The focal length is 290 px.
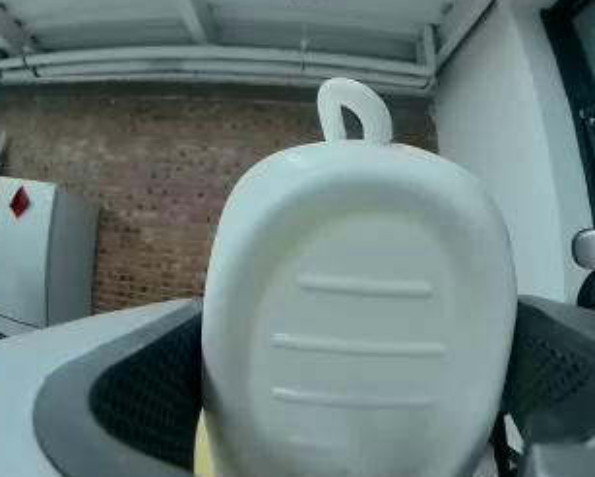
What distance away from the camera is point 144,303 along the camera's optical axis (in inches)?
79.88

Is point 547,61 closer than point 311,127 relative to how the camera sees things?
Yes

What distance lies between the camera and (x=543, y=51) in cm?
98.1

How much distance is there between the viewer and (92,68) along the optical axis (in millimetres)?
1783

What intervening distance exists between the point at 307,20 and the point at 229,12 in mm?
567

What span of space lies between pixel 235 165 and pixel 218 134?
27.8 centimetres

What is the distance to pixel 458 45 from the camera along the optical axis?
5.176 ft

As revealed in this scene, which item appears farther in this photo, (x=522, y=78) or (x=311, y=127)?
(x=311, y=127)

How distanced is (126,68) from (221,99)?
0.750 meters

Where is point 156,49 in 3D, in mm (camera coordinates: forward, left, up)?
(1644, 1009, 1195)

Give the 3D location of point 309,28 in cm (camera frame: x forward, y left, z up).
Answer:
(179.3, -3.6, 153.2)

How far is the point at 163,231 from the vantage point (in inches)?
80.39

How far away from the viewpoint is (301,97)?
2.083 m

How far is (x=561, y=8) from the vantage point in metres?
0.901

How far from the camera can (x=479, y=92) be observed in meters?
1.431

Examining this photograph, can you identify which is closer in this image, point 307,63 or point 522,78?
point 522,78

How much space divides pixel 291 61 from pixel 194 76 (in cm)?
75.6

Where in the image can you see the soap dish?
[355,336]
